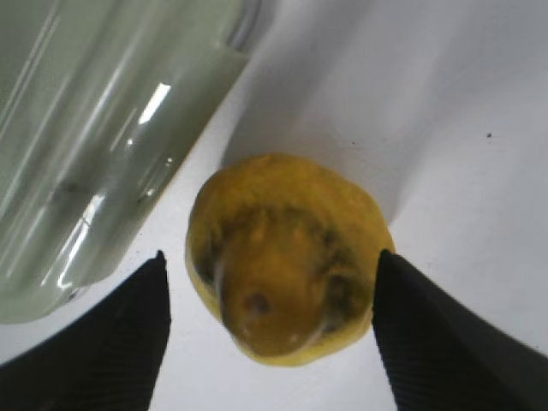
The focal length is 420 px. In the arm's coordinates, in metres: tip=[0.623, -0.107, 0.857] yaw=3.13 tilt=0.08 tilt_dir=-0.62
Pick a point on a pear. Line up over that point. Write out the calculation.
Pear: pixel (287, 258)
Going straight down, the gripper lands at: (271, 278)
Error right in the picture ≈ 0.004 m
Error up in the picture ≈ 0.010 m
Picture right, in the arm's axes = (cos(yaw), sin(yaw)) = (cos(3.13), sin(3.13)) = (-1.000, 0.012)
Picture up, in the arm's axes = (-sin(yaw), cos(yaw)) = (-0.012, -1.000)
Move = error right × picture right + error up × picture up = 0.004 × (-1.000, 0.012) + 0.010 × (-0.012, -1.000) = (-0.004, -0.010) m
New position = tip + move = (0.623, -0.107) + (-0.004, -0.010) = (0.619, -0.117) m
Length of the move = √((-0.004)² + (-0.010)²) = 0.011 m
Lined up before moving (within 0.02 m)? 0.011 < 0.02, so yes
